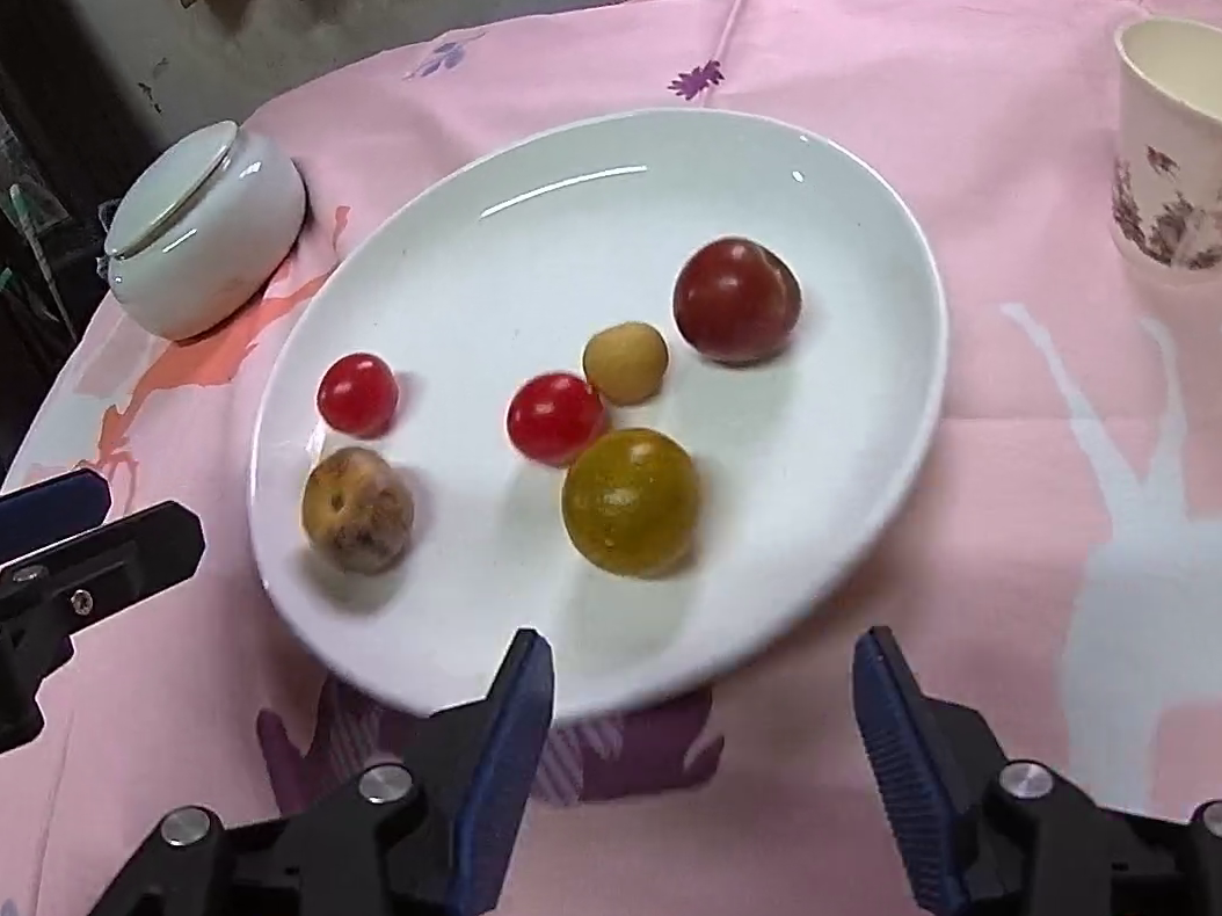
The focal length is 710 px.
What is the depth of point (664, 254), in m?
0.27
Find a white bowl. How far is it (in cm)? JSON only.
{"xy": [210, 218], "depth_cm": 30.1}
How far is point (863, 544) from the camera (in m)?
0.17
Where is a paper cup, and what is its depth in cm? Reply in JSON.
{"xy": [1190, 144], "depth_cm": 16.9}
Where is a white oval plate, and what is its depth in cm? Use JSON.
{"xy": [565, 233], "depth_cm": 29.2}
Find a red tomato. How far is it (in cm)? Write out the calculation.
Location: (552, 422)
Edge pixels: (519, 451), (587, 384)
Size in pixels = √((587 - 519)² + (451 - 384)²) = 95 px
Physical size ≈ 3.0 cm
Depth = focal length · physical size / size in pixels = 710 · 3.0 / 95 = 22.4 cm
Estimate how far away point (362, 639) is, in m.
0.20
